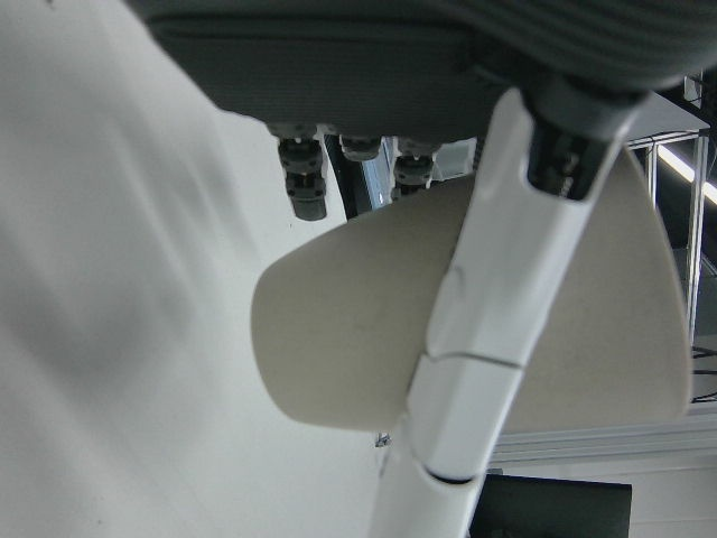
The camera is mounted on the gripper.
[request] Report the point-to-point distance between the point at (54, 188) and the point at (167, 348).
A) 40.3 cm B) 23.7 cm C) 13.9 cm D) 8.2 cm
[reply] D) 8.2 cm
[request] Report the point-to-point distance between the point at (610, 378) and the point at (198, 401).
A) 78.8 cm B) 49.4 cm C) 30.9 cm D) 19.4 cm
[reply] D) 19.4 cm
[request] Report the point-to-point distance between the point at (691, 70) and the point at (326, 305).
A) 37.6 cm B) 17.7 cm C) 79.7 cm D) 8.4 cm
[reply] D) 8.4 cm
[request] What's the distance from my viewpoint to the point at (54, 188)?
A) 18.0 cm B) 9.1 cm
[reply] A) 18.0 cm
[request] What depth would a depth sensor at the camera report for the point at (408, 271)?
A) 11.5 cm B) 5.8 cm
[reply] A) 11.5 cm
[request] Give me the range from the camera to the point at (691, 70).
A) 12.5 cm B) 6.5 cm
[reply] B) 6.5 cm
[request] What's the camera's distance to the point at (198, 401)?
A) 52.6 cm B) 24.5 cm
[reply] B) 24.5 cm
[request] distance camera the point at (326, 305)
A) 24.2 cm B) 47.7 cm C) 12.3 cm D) 6.2 cm
[reply] C) 12.3 cm
